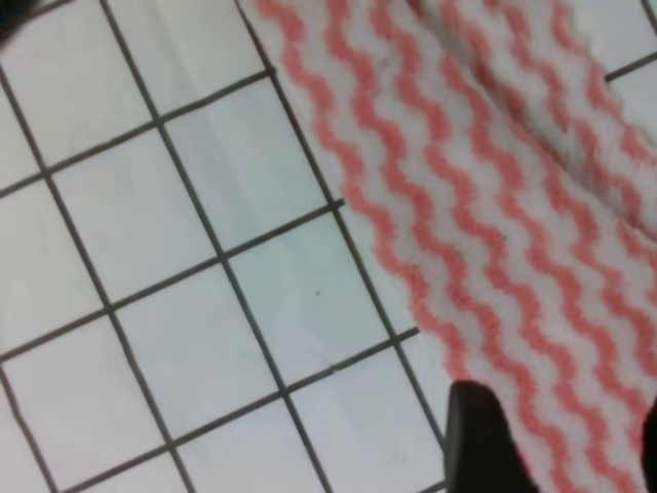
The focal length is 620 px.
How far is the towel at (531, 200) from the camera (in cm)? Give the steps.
Physical size ≈ 9.3 cm
Edge pixels: (396, 274), (648, 137)
Size in pixels = √((648 − 396)² + (274 − 137)²) = 287 px
Distance = focal length × physical size ÷ size in pixels = 620 × 9.3 ÷ 287 = 20.1 cm
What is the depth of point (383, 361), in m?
0.20
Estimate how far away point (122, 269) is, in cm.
20.2
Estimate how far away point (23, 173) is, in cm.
20.1
